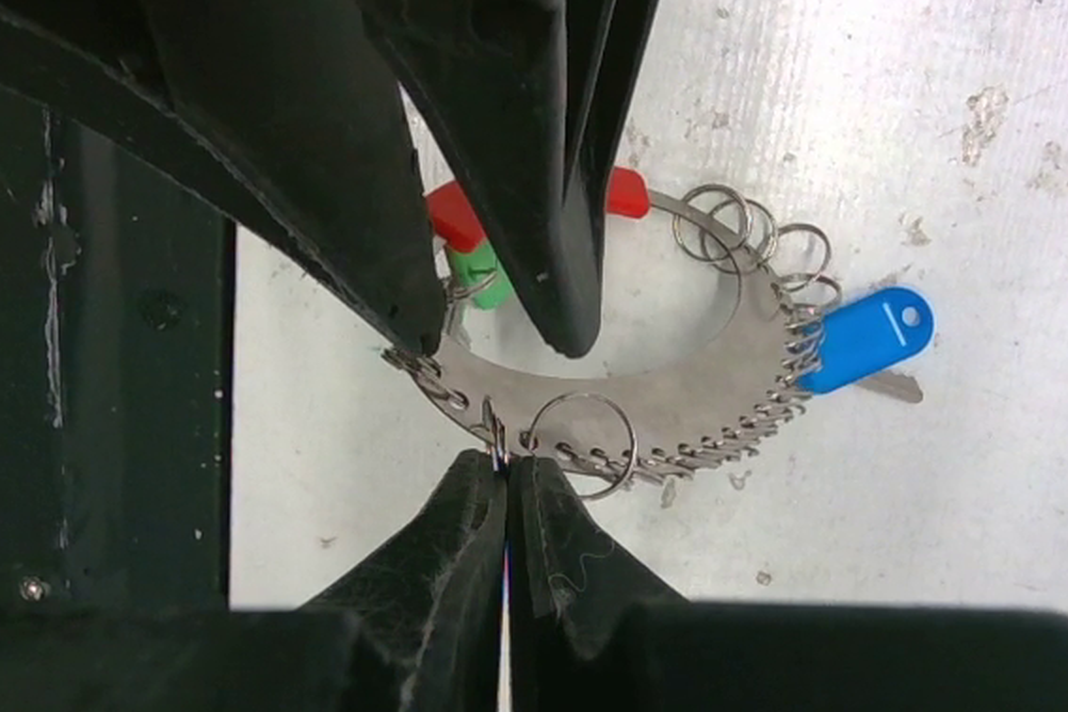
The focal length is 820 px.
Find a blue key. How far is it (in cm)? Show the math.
Pixel: (867, 336)
Opposite edges: (817, 359), (929, 308)
Size in the image = √((929 - 817)² + (359 - 308)²) = 123 px
Actual size ≈ 3.7 cm
Depth = focal length × actual size / size in the image = 820 × 3.7 / 123 = 24.7 cm
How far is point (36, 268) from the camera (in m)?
0.286
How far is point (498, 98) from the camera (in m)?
0.089
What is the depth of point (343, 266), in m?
0.122
